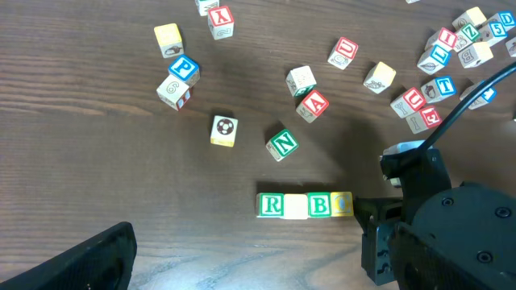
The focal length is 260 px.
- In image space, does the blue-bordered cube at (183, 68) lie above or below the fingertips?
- In the photo, the blue-bordered cube at (183, 68) is above the fingertips.
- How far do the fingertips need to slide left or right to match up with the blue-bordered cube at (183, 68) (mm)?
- 99mm left, approximately.
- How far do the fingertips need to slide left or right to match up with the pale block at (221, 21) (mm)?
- 54mm left, approximately.
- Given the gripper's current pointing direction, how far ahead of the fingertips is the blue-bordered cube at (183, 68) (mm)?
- 277mm in the pointing direction.
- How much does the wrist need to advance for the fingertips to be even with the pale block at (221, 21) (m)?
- Looks like 0.333m.
